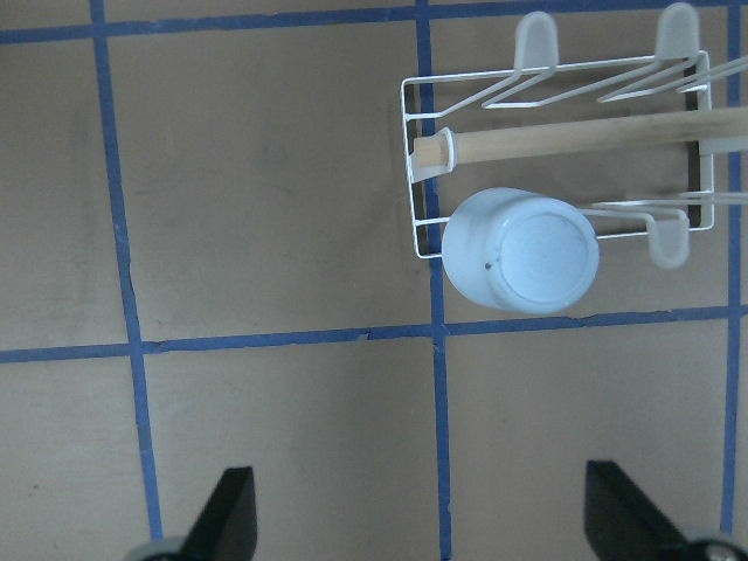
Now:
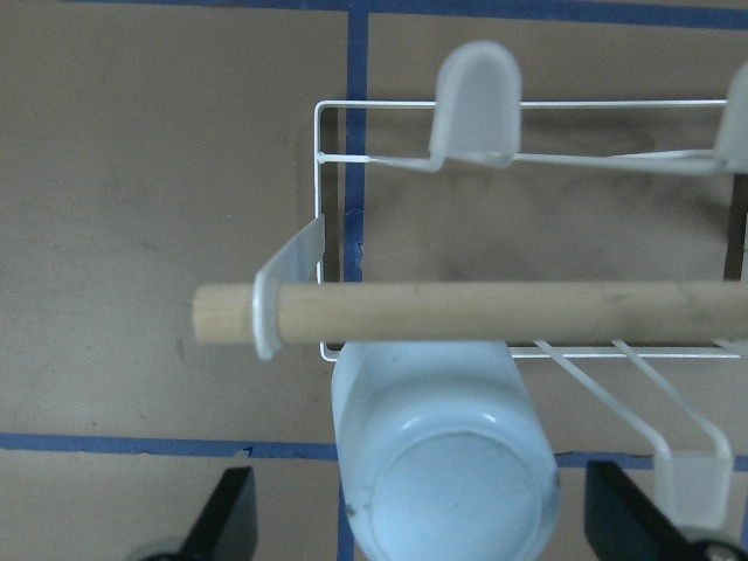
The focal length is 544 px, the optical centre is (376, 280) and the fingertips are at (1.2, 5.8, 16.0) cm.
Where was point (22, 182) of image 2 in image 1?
[202, 155]
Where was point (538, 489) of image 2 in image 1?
[587, 242]
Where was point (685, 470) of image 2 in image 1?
[664, 228]
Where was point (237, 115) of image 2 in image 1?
[346, 95]
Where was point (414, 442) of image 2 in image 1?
[520, 222]
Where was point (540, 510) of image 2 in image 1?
[589, 255]
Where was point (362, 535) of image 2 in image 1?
[496, 278]
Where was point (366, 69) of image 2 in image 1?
[430, 57]
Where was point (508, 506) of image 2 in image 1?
[572, 255]
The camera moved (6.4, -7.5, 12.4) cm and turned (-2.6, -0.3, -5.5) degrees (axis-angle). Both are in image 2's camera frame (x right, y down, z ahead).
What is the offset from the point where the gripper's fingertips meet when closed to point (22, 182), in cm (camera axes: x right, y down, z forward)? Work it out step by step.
Match in image 1: (202, 155)
Lens distortion: small
With the camera's turn undone = (202, 155) rotated by (2.6, 0.3, 5.5) degrees = (217, 113)
Shift in x = 217 - 22 = 195 px
Pixels from centre = 217 - 376 = -159 px
Depth = (focal length · move right - pixels from centre · move ahead) / shift = (544 · 6.4 - (-159) · 12.4) / 195 = (3481.6 - (-1971.6)) / 195 = 5453.2 / 195 = 28.0 cm
Right of the camera = (x - centre x) · depth / focal length = (22 - 376) · 28.0 / 544 = -18.2 cm
Down from the camera = (y - centre y) · depth / focal length = (182 - 280) · 28.0 / 544 = -5.0 cm
Offset = (right, down, depth) - fingertips = (-18.2, -5.0, 28.0) - (1.2, 5.8, 16.0) = (-19.4, -10.8, 12.0) cm
Is that point where the fingertips would close? no
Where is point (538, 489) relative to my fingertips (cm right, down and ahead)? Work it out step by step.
Match in image 1: (587, 242)
Lens distortion: small
With the camera's turn undone = (587, 242) rotated by (2.6, 0.3, 5.5) degrees = (595, 238)
Shift in y = 238 - 489 = -251 px
Pixels from centre = 238 - 280 = -42 px
Depth = (focal length · move down - pixels from centre · move ahead) / shift = (544 · (-7.5) - (-42) · 12.4) / (-251) = (-4080 - (-520.8)) / (-251) = -3559.2 / (-251) = 14.2 cm
Right of the camera = (x - centre x) · depth / focal length = (538 - 376) · 14.2 / 544 = 4.2 cm
Down from the camera = (y - centre y) · depth / focal length = (489 - 280) · 14.2 / 544 = 5.5 cm
Offset = (right, down, depth) - fingertips = (4.2, 5.5, 14.2) - (1.2, 5.8, 16.0) = (3.0, -0.3, -1.8) cm
Is that point where the fingertips would close? maybe
